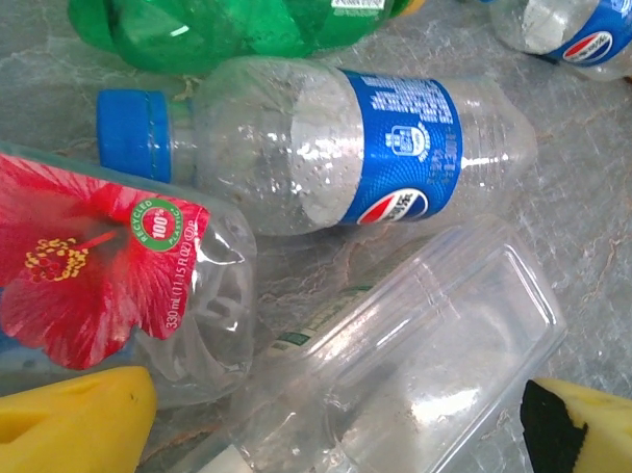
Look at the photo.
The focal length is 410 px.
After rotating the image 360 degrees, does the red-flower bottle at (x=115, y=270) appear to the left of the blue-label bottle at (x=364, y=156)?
Yes
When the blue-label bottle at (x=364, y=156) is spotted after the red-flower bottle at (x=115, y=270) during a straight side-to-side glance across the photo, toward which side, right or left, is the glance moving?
Right
